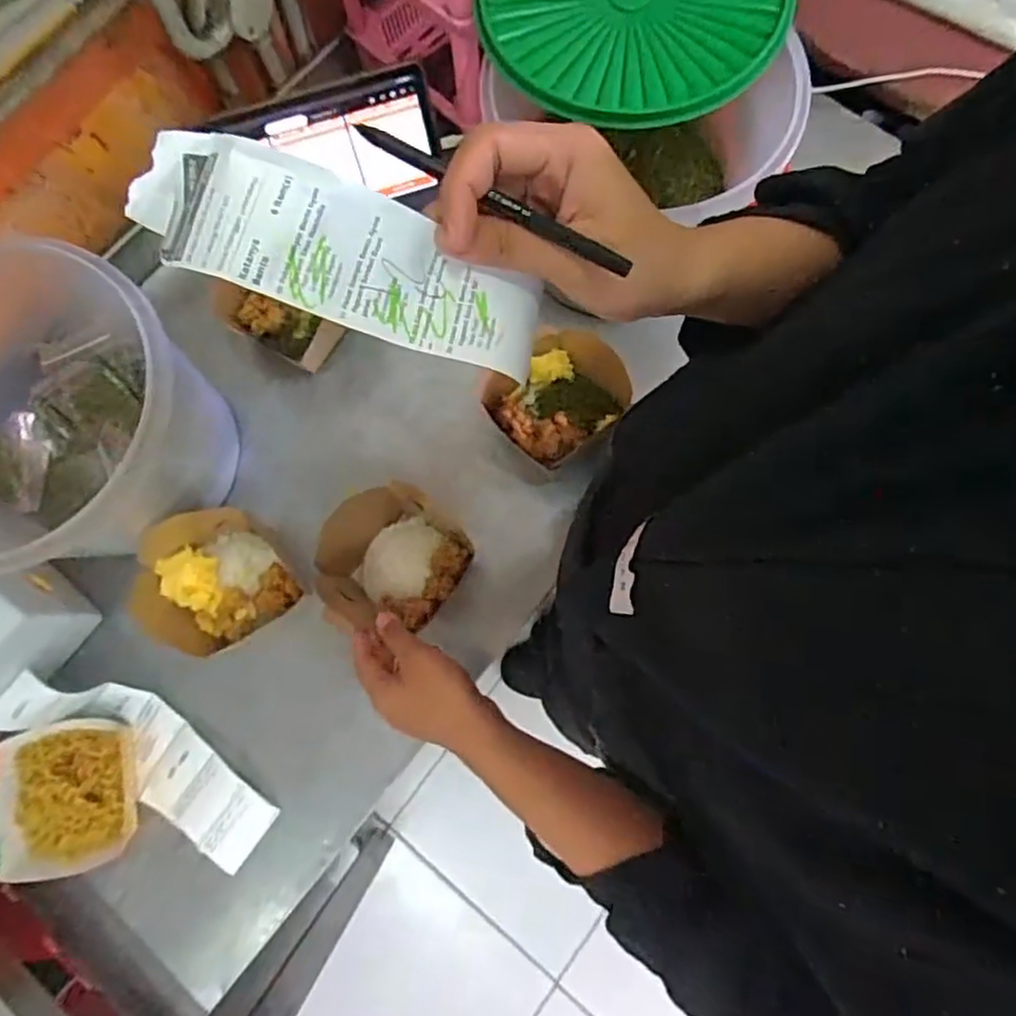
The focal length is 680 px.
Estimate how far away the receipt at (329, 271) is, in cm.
28.3
